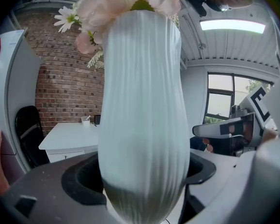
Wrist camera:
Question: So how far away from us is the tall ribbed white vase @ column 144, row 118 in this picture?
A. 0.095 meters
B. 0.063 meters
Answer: B

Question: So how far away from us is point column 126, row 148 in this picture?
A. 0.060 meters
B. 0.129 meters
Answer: A

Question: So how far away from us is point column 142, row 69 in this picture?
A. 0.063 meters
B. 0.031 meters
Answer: A

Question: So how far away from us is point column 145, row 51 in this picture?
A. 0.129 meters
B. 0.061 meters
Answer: B

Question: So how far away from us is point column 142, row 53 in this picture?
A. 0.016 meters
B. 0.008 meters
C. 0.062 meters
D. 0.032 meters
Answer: C

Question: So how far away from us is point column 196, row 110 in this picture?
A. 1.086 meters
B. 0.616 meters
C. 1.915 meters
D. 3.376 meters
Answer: C

